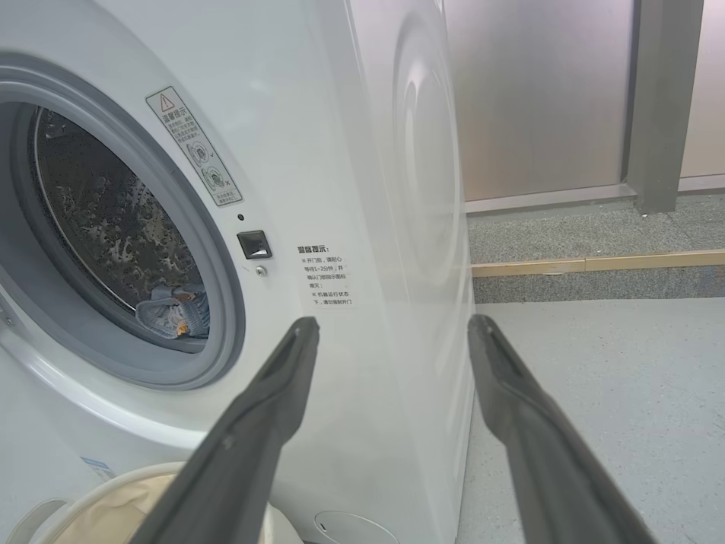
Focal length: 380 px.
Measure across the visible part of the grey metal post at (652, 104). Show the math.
True span ≈ 15.2 cm
Endpoints: (629, 102), (689, 108)
Apparent span = √((689 - 629)² + (108 - 102)²) = 60 px
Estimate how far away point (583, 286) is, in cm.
91.6
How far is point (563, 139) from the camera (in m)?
1.114
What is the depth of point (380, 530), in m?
0.424
